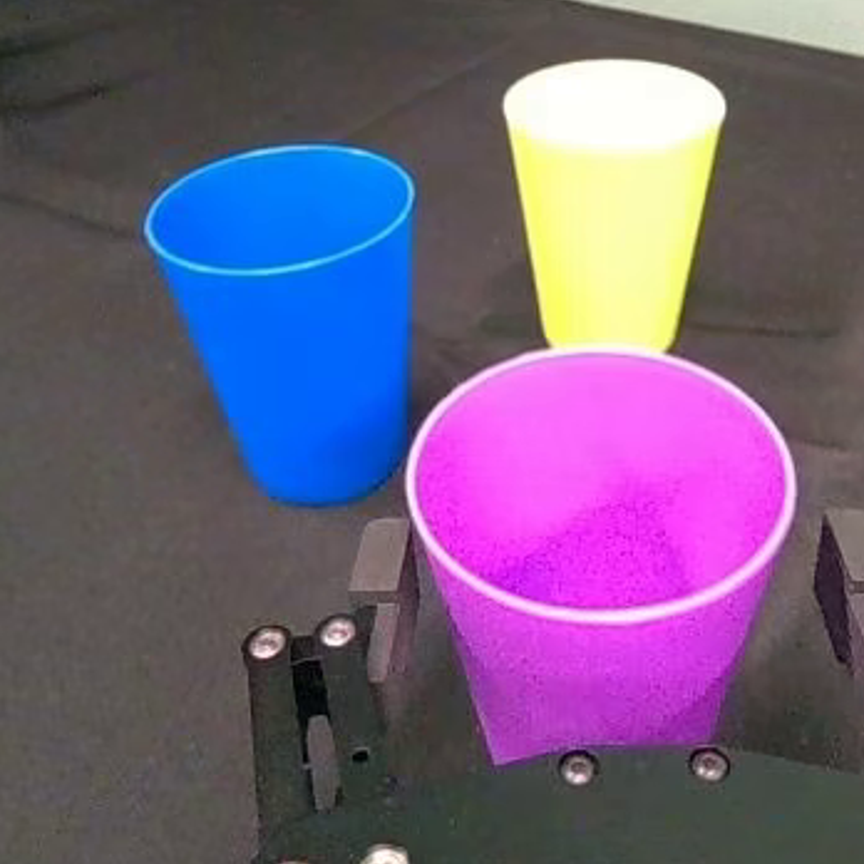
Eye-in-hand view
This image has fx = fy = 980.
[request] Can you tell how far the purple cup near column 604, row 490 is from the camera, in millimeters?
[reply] approximately 202 millimeters
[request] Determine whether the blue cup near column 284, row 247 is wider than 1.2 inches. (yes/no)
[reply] yes
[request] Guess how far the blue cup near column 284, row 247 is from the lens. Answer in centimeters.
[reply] approximately 27.1 centimeters
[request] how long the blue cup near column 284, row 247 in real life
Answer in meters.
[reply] approximately 0.094 meters
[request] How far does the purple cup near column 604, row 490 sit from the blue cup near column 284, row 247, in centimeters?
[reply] approximately 12.2 centimeters
